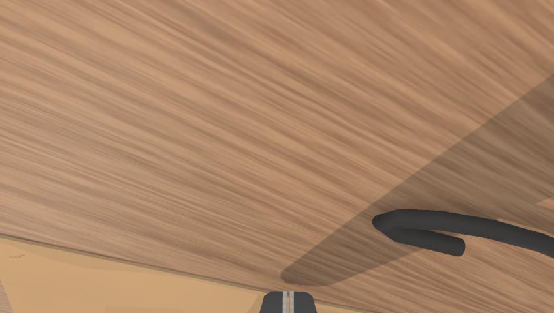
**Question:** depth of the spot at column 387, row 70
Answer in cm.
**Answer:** It's 6.2 cm away.

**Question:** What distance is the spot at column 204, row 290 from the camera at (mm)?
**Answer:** 127 mm.

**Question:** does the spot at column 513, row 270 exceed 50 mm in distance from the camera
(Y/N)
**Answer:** Y

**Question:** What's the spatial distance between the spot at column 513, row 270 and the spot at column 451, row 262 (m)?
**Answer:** Straight line: 0.015 m.

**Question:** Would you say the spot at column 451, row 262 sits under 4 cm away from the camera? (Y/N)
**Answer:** N

